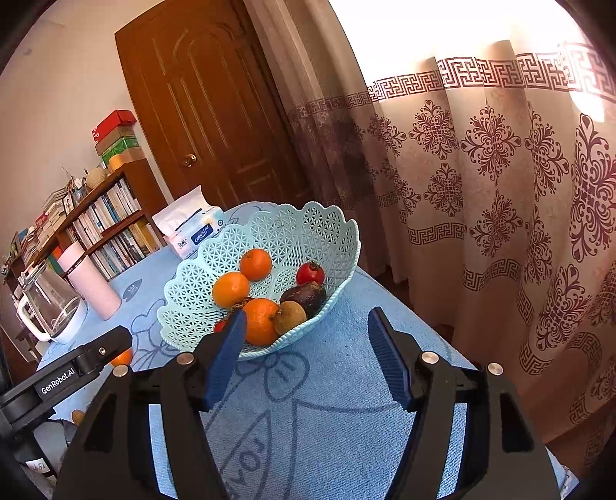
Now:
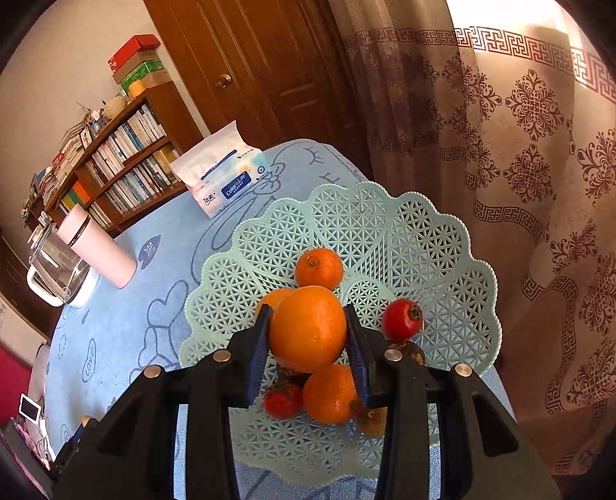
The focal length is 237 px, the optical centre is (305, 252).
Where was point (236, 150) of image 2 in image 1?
[201, 208]
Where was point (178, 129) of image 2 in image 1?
[151, 204]
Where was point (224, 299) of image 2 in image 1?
[191, 289]
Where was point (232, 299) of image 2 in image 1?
[197, 290]
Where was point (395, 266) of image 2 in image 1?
[307, 254]
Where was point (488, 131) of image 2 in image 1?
[401, 164]
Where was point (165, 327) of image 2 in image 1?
[145, 330]
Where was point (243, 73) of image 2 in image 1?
[206, 153]
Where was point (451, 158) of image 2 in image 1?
[388, 203]
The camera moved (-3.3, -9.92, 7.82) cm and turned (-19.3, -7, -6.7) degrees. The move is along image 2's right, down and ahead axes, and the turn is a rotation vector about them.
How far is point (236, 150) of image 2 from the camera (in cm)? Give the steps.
In image 1: (201, 208)
Lens distortion: too large to triangulate
Depth by eye ≈ 34.2 cm
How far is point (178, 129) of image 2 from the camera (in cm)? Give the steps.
In image 1: (151, 204)
Lens distortion: too large to triangulate
Depth by eye ≈ 91.1 cm
